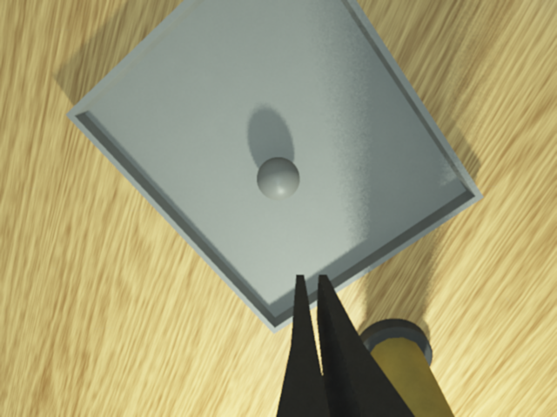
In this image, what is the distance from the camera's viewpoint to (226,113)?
1.212 feet

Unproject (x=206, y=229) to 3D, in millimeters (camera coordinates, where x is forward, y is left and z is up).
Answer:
(411, 79, -24)

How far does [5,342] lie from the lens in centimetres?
47.0

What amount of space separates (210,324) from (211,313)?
16 mm

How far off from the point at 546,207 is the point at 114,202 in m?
0.465

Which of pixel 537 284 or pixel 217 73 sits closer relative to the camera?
pixel 217 73

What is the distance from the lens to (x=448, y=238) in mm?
413

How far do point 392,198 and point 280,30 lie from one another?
7.93 inches

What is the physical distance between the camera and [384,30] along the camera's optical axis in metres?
0.346

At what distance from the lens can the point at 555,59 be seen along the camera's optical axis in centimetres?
35.1

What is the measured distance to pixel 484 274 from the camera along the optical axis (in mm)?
427

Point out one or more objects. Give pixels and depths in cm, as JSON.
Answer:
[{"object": "ball", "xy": [278, 178], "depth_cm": 34.7}, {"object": "tray", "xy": [259, 108], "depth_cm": 36.7}]

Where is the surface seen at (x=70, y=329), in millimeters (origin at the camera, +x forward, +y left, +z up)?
(462, 257, -150)

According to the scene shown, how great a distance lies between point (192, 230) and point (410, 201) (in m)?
0.237

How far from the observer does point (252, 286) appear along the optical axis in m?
0.434

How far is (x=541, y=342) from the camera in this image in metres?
0.457

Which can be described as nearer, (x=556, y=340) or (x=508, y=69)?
(x=508, y=69)
